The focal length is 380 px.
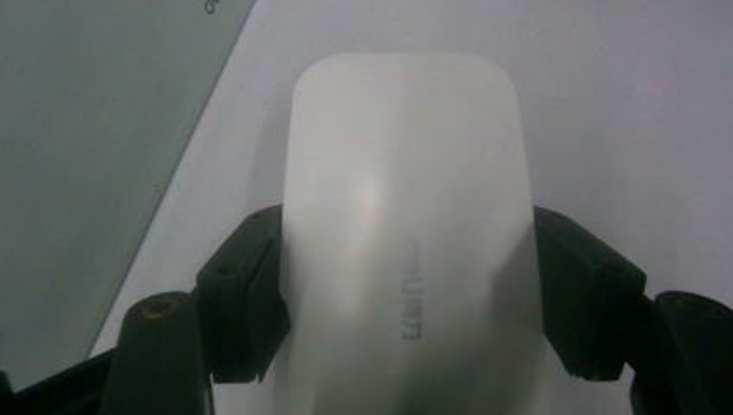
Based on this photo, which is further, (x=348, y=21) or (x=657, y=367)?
(x=348, y=21)

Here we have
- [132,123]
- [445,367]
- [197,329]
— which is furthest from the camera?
[132,123]

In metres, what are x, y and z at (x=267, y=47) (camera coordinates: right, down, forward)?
(-0.037, -0.059, 0.138)

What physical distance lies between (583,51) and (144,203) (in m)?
0.160

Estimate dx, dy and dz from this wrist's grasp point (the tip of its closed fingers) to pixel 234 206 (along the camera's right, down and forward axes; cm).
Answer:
(-5.3, -0.8, 1.0)

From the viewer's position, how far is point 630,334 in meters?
0.069

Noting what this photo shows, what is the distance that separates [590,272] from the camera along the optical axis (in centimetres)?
6.8

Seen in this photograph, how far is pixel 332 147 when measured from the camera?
90 millimetres

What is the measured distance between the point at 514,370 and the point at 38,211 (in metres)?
0.120

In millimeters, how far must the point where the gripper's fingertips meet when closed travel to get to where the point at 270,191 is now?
45

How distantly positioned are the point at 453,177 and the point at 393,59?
0.034 m

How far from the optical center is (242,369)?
7.1 cm

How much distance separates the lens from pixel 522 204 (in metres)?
0.088

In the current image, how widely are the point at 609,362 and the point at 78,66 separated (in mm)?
138

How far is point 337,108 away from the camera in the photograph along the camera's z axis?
0.093 metres

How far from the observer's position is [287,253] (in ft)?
0.285

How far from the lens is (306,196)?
3.49 inches

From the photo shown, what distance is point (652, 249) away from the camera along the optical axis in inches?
4.74

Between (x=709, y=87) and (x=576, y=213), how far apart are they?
2.71 inches

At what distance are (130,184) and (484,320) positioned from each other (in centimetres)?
10.7

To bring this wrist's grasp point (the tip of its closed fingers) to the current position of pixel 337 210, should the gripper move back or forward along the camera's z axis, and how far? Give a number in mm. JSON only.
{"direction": "back", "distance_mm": 26}

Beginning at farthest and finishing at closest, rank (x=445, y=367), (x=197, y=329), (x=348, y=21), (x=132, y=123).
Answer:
(x=348, y=21), (x=132, y=123), (x=445, y=367), (x=197, y=329)

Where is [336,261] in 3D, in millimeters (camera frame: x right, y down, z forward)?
(-7, 12, 85)

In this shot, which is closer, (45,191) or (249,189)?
(45,191)

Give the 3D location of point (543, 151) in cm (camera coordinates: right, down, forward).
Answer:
(6.0, -1.9, 12.7)

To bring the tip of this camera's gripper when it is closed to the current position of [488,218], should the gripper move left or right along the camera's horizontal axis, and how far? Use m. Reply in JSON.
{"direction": "right", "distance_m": 0.019}

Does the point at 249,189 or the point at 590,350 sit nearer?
the point at 590,350
